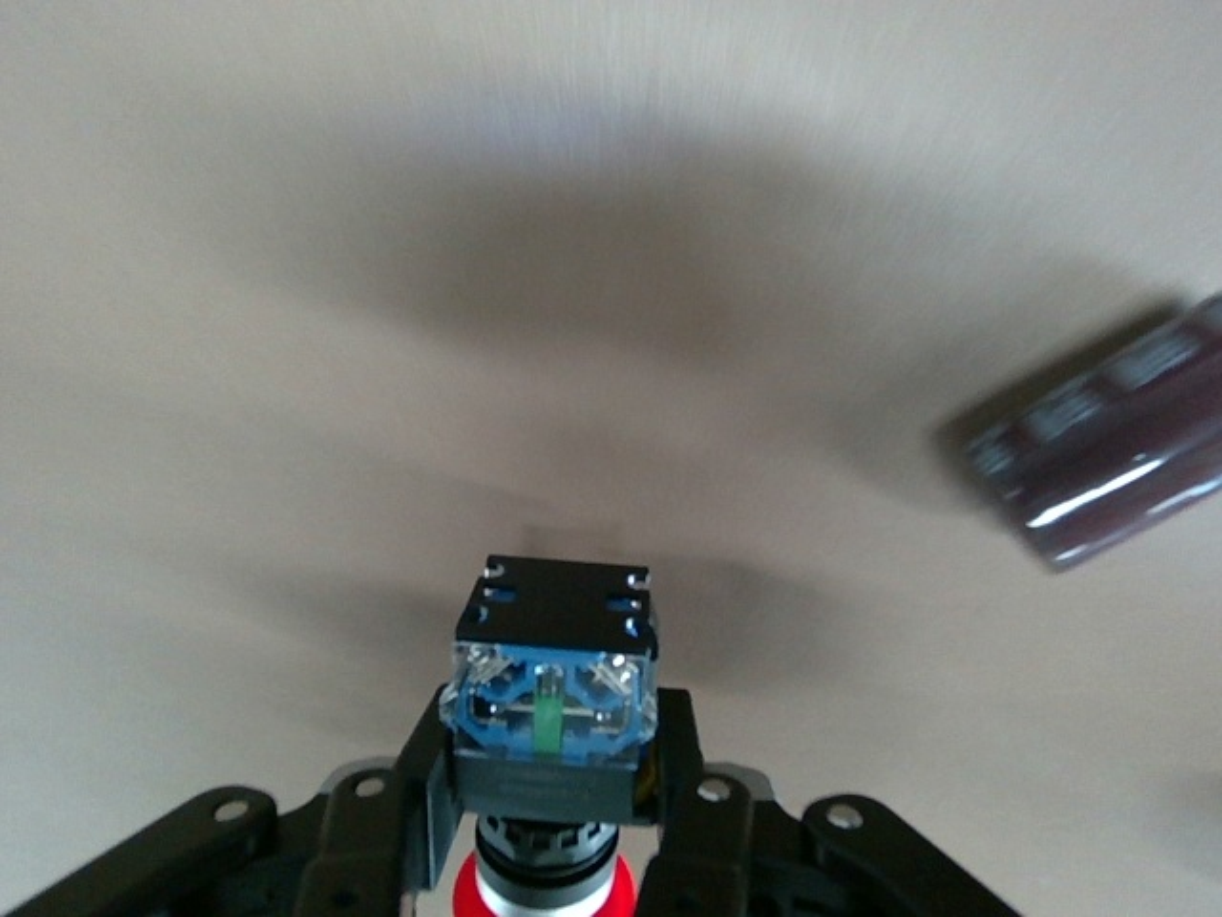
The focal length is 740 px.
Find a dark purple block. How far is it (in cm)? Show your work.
Pixel: (1108, 459)
Edge pixels: (1088, 368), (1170, 513)
Apparent span = √((1170 − 1088)² + (513 − 368)²) = 167 px
Actual span ≈ 2.9 cm
Depth = focal length × actual span ÷ apparent span = 740 × 2.9 ÷ 167 = 12.9 cm
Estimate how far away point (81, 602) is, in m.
0.182
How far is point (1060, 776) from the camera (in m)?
0.182
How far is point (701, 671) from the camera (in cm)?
17.7
